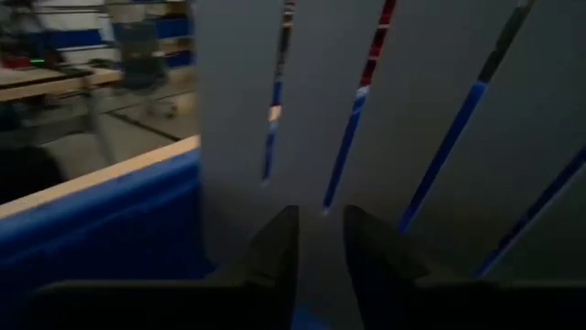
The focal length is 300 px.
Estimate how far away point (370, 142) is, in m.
0.103
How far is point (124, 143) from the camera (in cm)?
287.4
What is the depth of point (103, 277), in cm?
15.8
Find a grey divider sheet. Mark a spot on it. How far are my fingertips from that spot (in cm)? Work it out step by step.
Where the fingertips would meet: pixel (322, 219), depth ≈ 11.0 cm
Grey divider sheet: pixel (522, 140), depth ≈ 8.2 cm
Forward = object depth - fingertip depth = 8.2 - 11.0 = -2.8 cm
Right of the fingertips ≈ 5.3 cm
Down from the fingertips ≈ -2.7 cm
Total distance = sqrt(forward^2 + right^2 + down^2) = sqrt((-2.8)^2 + 5.3^2 + (-2.7)^2) = 6.6 cm
